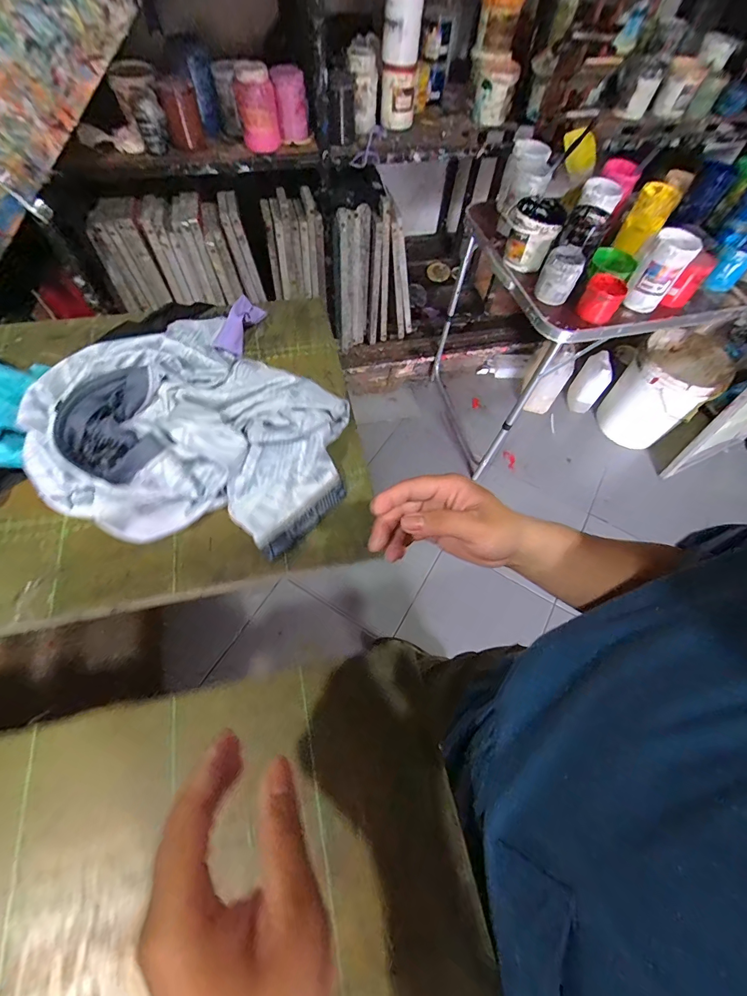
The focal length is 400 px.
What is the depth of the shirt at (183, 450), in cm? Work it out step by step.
Opposite edges: (18, 420), (350, 420)
Actual size ≈ 34.6 cm
Apparent size = 350 - 18 = 332 px
Depth = focal length · actual size / apparent size = 400 · 34.6 / 332 = 41.7 cm
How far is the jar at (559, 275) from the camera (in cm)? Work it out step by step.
Opposite edges: (576, 246), (544, 304)
Actual size ≈ 16.0 cm
Apparent size = √((576 - 544)² + (304 - 246)²) = 66 px
Depth = focal length · actual size / apparent size = 400 · 16.0 / 66 = 97.0 cm
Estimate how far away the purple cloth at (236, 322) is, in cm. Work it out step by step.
Opposite edges: (247, 298), (216, 348)
Actual size ≈ 7.6 cm
Apparent size = √((247 - 216)² + (348 - 298)²) = 59 px
Depth = focal length · actual size / apparent size = 400 · 7.6 / 59 = 51.5 cm
